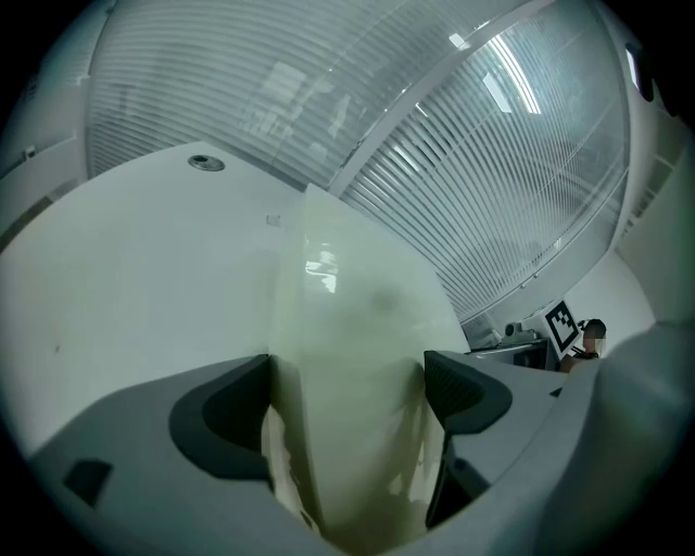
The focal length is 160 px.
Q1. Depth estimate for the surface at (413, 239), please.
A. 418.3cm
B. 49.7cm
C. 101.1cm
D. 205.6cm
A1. B

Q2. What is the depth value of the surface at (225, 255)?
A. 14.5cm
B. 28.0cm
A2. A

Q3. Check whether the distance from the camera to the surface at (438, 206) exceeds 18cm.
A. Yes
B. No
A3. A

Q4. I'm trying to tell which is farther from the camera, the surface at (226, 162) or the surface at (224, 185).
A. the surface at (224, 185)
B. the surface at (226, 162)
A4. B

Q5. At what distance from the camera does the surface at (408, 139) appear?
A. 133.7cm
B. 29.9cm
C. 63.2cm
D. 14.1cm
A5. B

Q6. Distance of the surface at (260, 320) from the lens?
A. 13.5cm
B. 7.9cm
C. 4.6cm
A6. A

